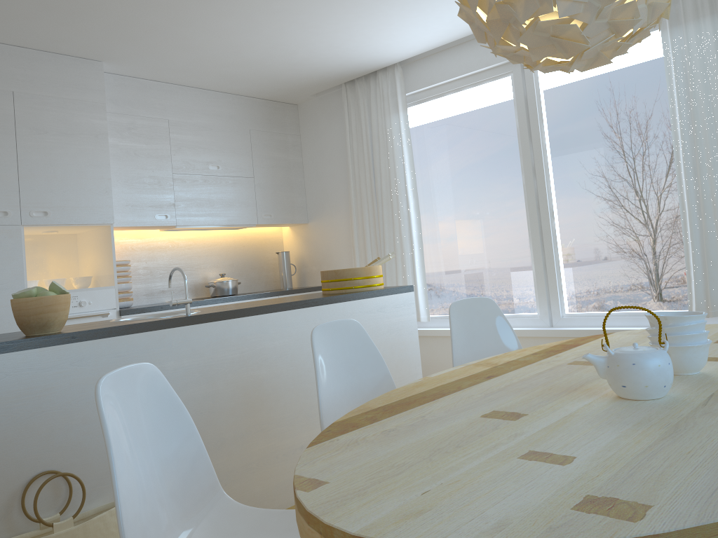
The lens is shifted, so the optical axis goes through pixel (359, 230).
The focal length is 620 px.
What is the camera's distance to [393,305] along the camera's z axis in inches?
142

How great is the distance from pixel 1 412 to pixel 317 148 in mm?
4056

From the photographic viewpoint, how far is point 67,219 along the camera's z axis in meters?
4.08

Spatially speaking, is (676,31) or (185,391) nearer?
(185,391)

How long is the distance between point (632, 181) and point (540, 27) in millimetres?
2687

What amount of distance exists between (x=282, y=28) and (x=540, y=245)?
2.31 meters

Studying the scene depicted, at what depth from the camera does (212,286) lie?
5274mm

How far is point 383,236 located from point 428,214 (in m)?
0.41

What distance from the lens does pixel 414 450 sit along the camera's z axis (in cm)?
119

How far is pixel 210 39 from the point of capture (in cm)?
416

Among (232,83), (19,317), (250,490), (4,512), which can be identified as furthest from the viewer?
(232,83)

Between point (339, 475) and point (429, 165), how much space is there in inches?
162

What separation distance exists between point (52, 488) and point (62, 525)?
0.55 feet

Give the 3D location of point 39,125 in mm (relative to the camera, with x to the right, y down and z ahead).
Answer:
(-2067, -674, 4015)

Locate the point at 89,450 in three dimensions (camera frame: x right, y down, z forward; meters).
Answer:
(-0.99, 0.81, 2.28)

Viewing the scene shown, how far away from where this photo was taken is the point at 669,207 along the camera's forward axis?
12.5ft

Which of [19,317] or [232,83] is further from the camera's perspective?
[232,83]

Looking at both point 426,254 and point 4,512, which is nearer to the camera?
point 4,512

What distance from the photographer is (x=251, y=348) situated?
2.85 meters

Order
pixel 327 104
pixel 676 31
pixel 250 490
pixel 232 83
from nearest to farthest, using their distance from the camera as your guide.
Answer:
pixel 250 490, pixel 676 31, pixel 232 83, pixel 327 104

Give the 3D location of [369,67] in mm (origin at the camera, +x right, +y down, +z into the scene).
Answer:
(89, -1327, 5070)

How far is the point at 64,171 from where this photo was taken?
410 centimetres

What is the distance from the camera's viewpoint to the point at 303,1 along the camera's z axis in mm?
3719
